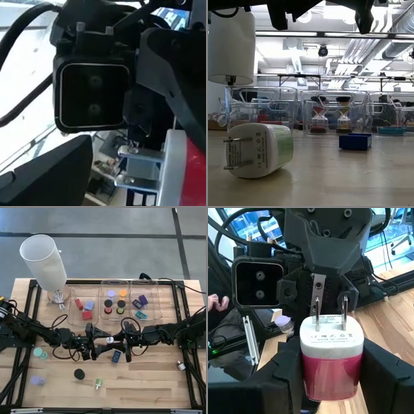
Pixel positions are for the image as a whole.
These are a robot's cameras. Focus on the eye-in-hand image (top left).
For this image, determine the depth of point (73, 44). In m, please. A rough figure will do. 0.19
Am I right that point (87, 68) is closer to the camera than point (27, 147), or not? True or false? true
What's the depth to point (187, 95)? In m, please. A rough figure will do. 0.11
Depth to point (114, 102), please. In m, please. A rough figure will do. 0.19
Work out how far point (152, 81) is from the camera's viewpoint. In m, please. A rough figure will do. 0.14
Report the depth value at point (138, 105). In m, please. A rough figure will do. 0.18
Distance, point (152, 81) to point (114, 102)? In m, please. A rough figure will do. 0.06
